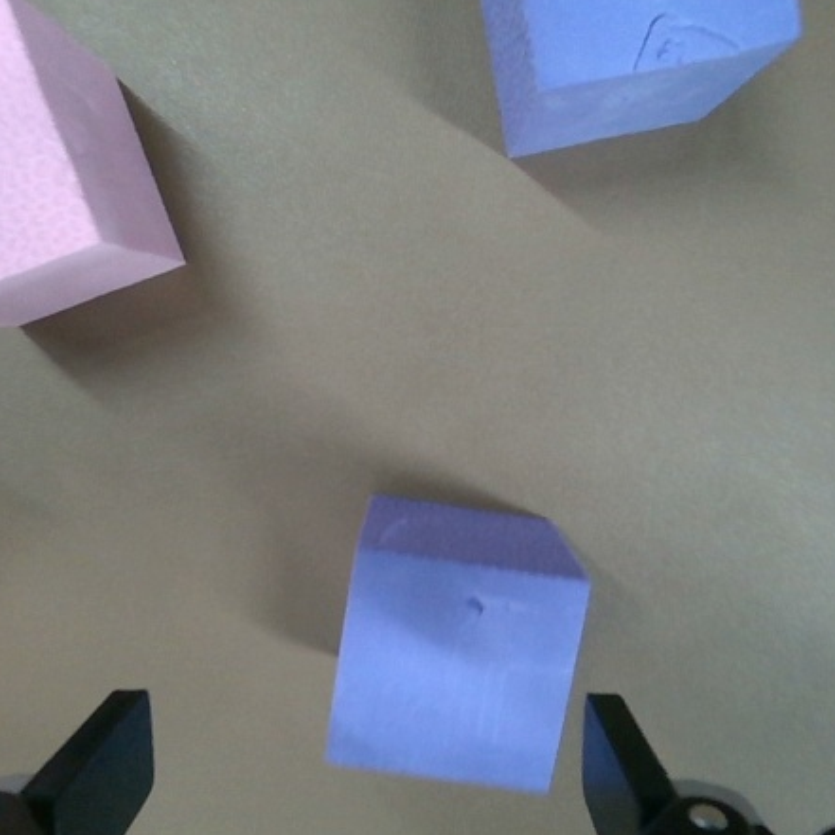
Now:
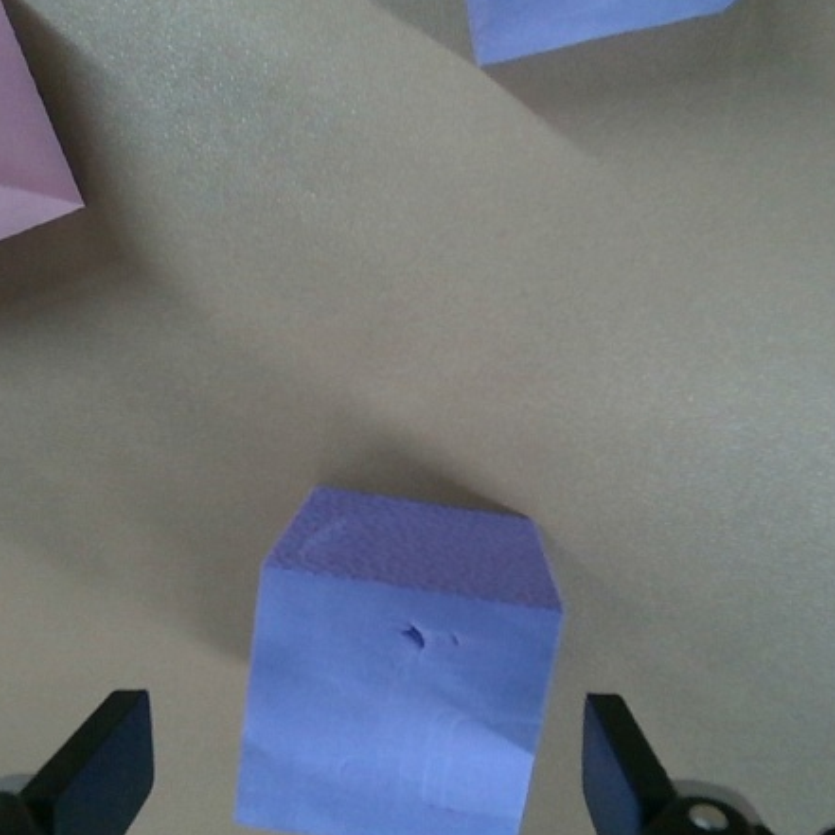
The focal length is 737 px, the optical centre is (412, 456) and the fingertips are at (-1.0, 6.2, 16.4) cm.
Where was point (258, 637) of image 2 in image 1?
[351, 606]
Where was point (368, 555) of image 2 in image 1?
[433, 543]
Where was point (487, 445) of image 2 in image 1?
[514, 460]
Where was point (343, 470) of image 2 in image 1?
[395, 482]
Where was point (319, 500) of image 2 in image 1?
[380, 505]
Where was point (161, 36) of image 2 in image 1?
[254, 131]
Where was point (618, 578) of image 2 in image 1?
[621, 570]
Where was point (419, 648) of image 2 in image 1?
[479, 614]
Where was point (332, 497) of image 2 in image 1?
[389, 502]
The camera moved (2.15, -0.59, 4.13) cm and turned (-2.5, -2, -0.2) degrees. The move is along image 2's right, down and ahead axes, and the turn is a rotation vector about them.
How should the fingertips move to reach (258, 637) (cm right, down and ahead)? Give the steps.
Match in image 1: (351, 606)
Lens distortion: small
Corrected for the turn = (351, 606) rotated by (2.5, 2, 0.2) degrees = (377, 572)
Shift in x = 377 - 258 = 119 px
Pixels from centre = 377 - 412 = -35 px
Depth = (focal length * move right - pixels from centre * move ahead) / shift = (737 * 2.15 - (-35) * 4.13) / 119 = (1584.55 - (-144.55)) / 119 = 1729.1 / 119 = 14.5 cm
Right of the camera = (x - centre x) * depth / focal length = (258 - 412) * 14.5 / 737 = -3.0 cm
Down from the camera = (y - centre y) * depth / focal length = (637 - 456) * 14.5 / 737 = 3.6 cm
Offset = (right, down, depth) - fingertips = (-3.0, 3.6, 14.5) - (-1.0, 6.2, 16.4) = (-2.0, -2.6, -1.9) cm
Between the fingers? no
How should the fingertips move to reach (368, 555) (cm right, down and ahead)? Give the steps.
Match in image 1: (433, 543)
Lens distortion: small
Corrected for the turn = (433, 543) rotated by (2.5, 2, 0.2) degrees = (458, 511)
Shift in x = 458 - 368 = 90 px
Pixels from centre = 458 - 412 = 46 px
Depth = (focal length * move right - pixels from centre * move ahead) / shift = (737 * 2.15 - 46 * 4.13) / 90 = (1584.55 - 189.98) / 90 = 1394.57 / 90 = 15.5 cm
Right of the camera = (x - centre x) * depth / focal length = (368 - 412) * 15.5 / 737 = -0.9 cm
Down from the camera = (y - centre y) * depth / focal length = (555 - 456) * 15.5 / 737 = 2.1 cm
Offset = (right, down, depth) - fingertips = (-0.9, 2.1, 15.5) - (-1.0, 6.2, 16.4) = (0.1, -4.1, -0.9) cm
Between the fingers? no
